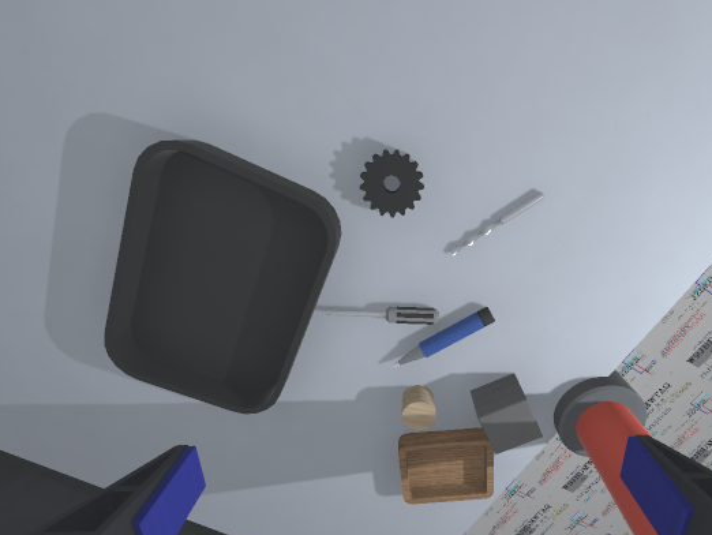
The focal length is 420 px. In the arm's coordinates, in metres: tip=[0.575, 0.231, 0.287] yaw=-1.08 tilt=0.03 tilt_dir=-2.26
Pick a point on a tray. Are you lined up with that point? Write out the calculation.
Tray: at (216, 275)
Spot straight below the gripper: (404, 227)
Error right in the image ≈ -0.167 m
Error up in the image ≈ -0.038 m
Image right, in the arm's axes = (cos(yaw), sin(yaw)) = (cos(-1.08), sin(-1.08)) = (0.471, -0.882)
Image up, in the arm's axes = (-sin(yaw), cos(yaw)) = (0.882, 0.471)
Move = error right × image right + error up × image up = -0.167 × (0.471, -0.882) + (-0.038) × (0.882, 0.471) = (-0.112, 0.129) m
Goal = tip + move = (0.575, 0.231) + (-0.112, 0.129) = (0.463, 0.360) m
Distance to move = √((-0.112)² + 0.129²) = 0.171 m
Lined up (within 0.02 m)? 0.171 ≥ 0.02, so no
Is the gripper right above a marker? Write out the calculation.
Marker: at (449, 336)
Spot straight below the gripper: (404, 227)
Error right in the image ≈ 0.039 m
Error up in the image ≈ -0.098 m
Image right, in the arm's axes = (cos(yaw), sin(yaw)) = (cos(-1.08), sin(-1.08)) = (0.471, -0.882)
Image up, in the arm's axes = (-sin(yaw), cos(yaw)) = (0.882, 0.471)
Move = error right × image right + error up × image up = 0.039 × (0.471, -0.882) + (-0.098) × (0.882, 0.471) = (-0.068, -0.081) m
Goal = tip + move = (0.575, 0.231) + (-0.068, -0.081) = (0.507, 0.150) m
Distance to move = √((-0.068)² + (-0.081)²) = 0.106 m
Lined up (within 0.02 m)? 0.106 ≥ 0.02, so no
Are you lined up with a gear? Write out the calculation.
Gear: at (378, 187)
Spot straight below the gripper: (404, 227)
Error right in the image ≈ -0.020 m
Error up in the image ≈ 0.035 m
Image right, in the arm's axes = (cos(yaw), sin(yaw)) = (cos(-1.08), sin(-1.08)) = (0.471, -0.882)
Image up, in the arm's axes = (-sin(yaw), cos(yaw)) = (0.882, 0.471)
Move = error right × image right + error up × image up = -0.020 × (0.471, -0.882) + 0.035 × (0.882, 0.471) = (0.021, 0.034) m
Goal = tip + move = (0.575, 0.231) + (0.021, 0.034) = (0.596, 0.265) m
Distance to move = √(0.021² + 0.034²) = 0.040 m
Lined up (within 0.02 m)? 0.040 ≥ 0.02, so no
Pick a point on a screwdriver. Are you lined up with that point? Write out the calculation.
Screwdriver: at (396, 314)
Spot straight below the gripper: (404, 227)
Error right in the image ≈ -0.009 m
Error up in the image ≈ -0.074 m
Image right, in the arm's axes = (cos(yaw), sin(yaw)) = (cos(-1.08), sin(-1.08)) = (0.471, -0.882)
Image up, in the arm's axes = (-sin(yaw), cos(yaw)) = (0.882, 0.471)
Move = error right × image right + error up × image up = -0.009 × (0.471, -0.882) + (-0.074) × (0.882, 0.471) = (-0.070, -0.027) m
Goal = tip + move = (0.575, 0.231) + (-0.070, -0.027) = (0.505, 0.204) m
Distance to move = √((-0.070)² + (-0.027)²) = 0.075 m
Lined up (within 0.02 m)? 0.075 ≥ 0.02, so no
